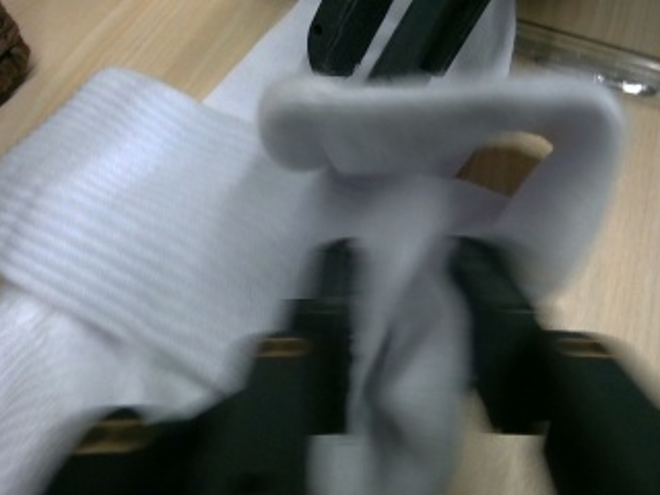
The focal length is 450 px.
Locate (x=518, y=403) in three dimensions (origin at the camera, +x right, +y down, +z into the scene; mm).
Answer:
(30, 25, 69)

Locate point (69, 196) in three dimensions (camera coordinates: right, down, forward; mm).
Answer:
(-70, -14, 126)

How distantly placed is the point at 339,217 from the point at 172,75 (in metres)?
0.091

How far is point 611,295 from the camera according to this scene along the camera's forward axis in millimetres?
116

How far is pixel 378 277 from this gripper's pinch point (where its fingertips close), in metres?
0.019

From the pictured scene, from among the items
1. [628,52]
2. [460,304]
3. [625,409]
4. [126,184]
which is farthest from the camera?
[628,52]

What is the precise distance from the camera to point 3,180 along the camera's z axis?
0.421ft

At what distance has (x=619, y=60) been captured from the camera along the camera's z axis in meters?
0.150

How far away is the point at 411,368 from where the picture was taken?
0.284 ft

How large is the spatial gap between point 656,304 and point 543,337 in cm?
7.4

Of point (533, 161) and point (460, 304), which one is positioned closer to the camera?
point (460, 304)

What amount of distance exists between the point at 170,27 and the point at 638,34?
17.2 centimetres

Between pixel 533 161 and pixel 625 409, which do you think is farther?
pixel 533 161

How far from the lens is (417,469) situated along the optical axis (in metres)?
0.082

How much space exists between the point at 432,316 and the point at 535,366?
2.7 centimetres

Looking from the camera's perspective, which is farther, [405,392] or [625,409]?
[405,392]

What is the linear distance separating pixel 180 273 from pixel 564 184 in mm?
86

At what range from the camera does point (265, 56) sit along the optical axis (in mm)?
153

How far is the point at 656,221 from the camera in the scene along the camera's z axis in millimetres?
125

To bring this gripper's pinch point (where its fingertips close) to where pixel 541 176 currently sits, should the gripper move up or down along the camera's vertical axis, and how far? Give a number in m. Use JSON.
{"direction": "up", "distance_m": 0.024}

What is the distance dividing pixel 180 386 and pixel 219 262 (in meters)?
0.027

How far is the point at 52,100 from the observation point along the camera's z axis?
0.150 meters

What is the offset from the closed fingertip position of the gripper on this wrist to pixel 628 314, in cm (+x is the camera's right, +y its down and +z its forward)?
(6.1, 1.0, 0.1)

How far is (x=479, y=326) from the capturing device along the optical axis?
0.076 m

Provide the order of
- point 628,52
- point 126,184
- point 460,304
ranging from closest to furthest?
point 460,304 < point 126,184 < point 628,52

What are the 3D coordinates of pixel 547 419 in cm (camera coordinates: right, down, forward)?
(3.0, 2.4, 6.0)

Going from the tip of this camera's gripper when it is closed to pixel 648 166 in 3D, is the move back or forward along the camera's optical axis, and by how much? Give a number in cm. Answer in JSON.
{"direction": "forward", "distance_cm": 2.1}
